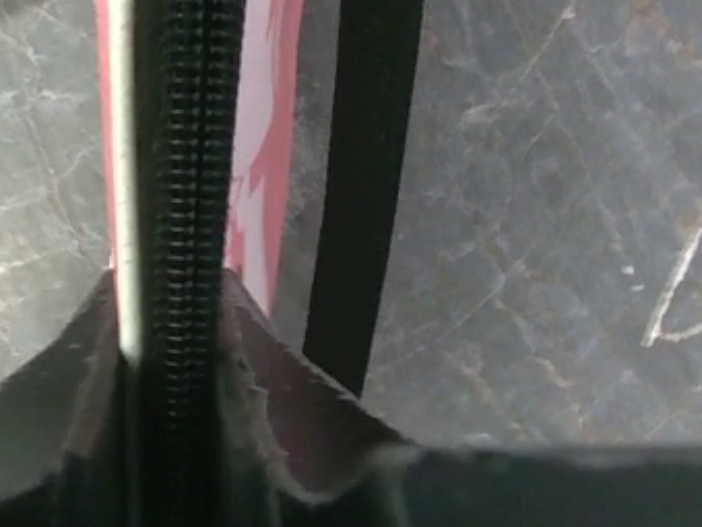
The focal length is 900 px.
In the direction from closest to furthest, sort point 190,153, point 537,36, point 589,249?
point 190,153, point 537,36, point 589,249

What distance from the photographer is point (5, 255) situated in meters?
0.280

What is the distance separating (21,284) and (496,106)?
16.7 centimetres

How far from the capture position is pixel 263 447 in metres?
0.078

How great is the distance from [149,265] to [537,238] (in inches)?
9.44

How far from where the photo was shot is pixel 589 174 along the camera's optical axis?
316 millimetres

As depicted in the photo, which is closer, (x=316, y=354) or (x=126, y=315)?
(x=126, y=315)

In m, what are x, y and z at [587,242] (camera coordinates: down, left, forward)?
(-0.008, -0.077, 0.321)

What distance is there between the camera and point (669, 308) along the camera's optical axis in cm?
33.3

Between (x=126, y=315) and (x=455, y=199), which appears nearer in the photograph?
(x=126, y=315)

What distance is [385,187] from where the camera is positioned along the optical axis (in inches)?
11.72

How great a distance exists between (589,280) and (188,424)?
0.804 feet

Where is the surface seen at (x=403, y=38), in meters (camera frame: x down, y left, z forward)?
(-0.071, -0.016, 0.286)

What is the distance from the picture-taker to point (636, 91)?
1.025 ft

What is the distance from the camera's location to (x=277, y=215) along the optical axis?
0.945ft

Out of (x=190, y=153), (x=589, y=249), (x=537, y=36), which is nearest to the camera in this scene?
(x=190, y=153)

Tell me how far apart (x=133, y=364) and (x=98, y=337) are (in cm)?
1.1

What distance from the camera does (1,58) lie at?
0.266 m

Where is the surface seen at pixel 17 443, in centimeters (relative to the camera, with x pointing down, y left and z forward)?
(1.6, 2.9, 7.5)

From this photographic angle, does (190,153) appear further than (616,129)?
No

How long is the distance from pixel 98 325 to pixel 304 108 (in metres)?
0.183

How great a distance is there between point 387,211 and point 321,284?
0.105 ft

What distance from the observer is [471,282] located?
0.316m
